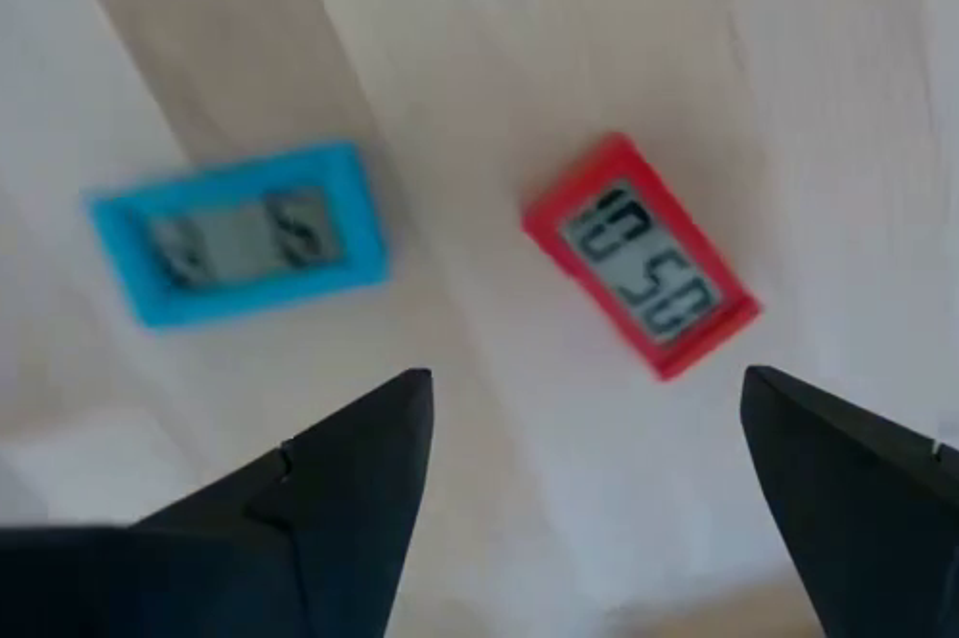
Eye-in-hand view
From one end to the other, the red clock is roughly 6.3 centimeters.
To fit around the red clock, the fingers should spread 3.3 centimeters.
The distance from the camera to the red clock is 16.4 centimeters.
